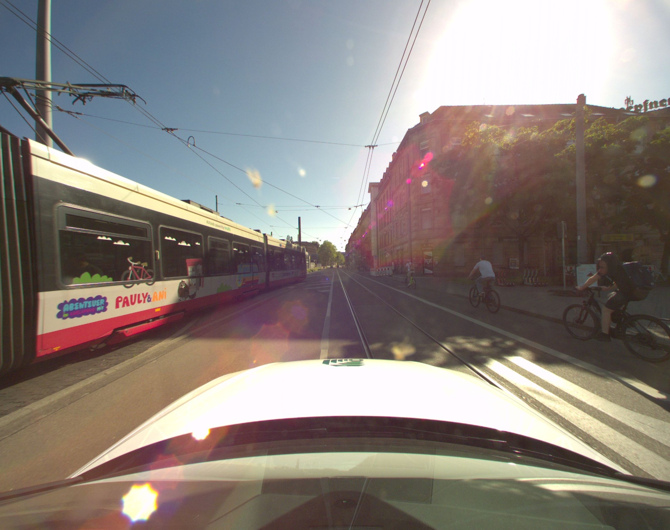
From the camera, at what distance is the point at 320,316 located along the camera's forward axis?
7480 millimetres

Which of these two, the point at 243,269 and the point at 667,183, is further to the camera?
the point at 667,183

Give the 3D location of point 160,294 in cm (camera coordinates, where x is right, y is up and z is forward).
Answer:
(-400, -67, 560)

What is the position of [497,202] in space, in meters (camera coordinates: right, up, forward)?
(11.27, 4.27, 17.85)

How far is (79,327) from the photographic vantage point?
3841 millimetres

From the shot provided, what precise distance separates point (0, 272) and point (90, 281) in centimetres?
108

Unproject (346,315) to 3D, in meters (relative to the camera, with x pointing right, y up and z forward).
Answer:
(0.21, -1.55, 7.64)

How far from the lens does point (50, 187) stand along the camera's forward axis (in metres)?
3.64

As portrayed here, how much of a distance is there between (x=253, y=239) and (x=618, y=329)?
1203 cm

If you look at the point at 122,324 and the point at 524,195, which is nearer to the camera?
the point at 122,324

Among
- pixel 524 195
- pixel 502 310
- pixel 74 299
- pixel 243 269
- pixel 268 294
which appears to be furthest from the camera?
pixel 524 195

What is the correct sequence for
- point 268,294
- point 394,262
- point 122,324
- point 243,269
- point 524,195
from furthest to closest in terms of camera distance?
point 394,262, point 524,195, point 268,294, point 243,269, point 122,324

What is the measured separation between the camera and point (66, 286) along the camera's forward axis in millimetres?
3695

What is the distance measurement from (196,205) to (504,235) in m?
27.0

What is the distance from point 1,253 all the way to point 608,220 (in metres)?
32.1

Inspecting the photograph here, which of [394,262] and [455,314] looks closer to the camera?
[455,314]

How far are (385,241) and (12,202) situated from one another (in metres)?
42.1

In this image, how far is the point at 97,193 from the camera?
4.26 meters

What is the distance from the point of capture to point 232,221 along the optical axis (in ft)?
31.9

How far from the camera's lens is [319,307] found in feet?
29.6

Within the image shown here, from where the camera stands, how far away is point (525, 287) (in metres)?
14.0

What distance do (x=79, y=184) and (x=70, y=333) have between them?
2.29m

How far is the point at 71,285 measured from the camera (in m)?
3.78
